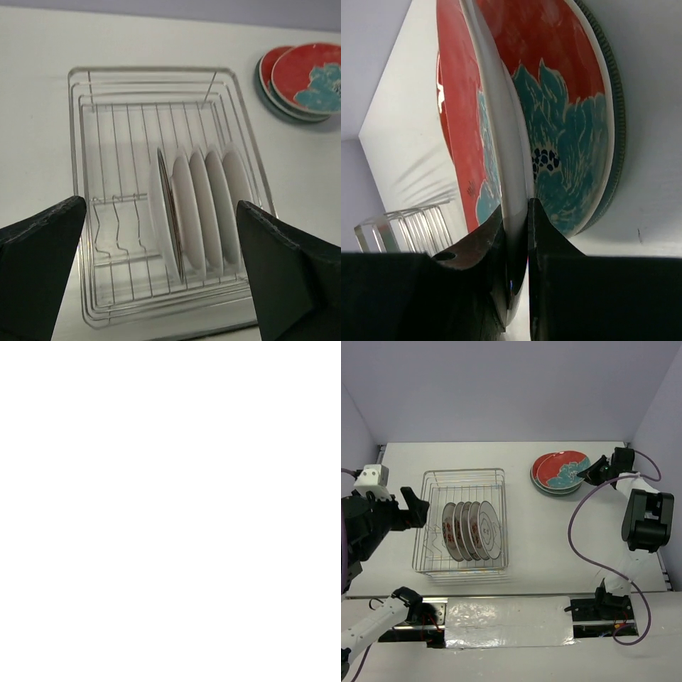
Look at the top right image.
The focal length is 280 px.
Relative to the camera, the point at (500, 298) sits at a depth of 4.0in.
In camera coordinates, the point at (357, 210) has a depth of 34.8in.
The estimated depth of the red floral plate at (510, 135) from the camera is 5.0in.
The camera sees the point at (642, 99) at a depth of 6.5in.
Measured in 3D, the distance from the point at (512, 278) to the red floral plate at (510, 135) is 2.4in.
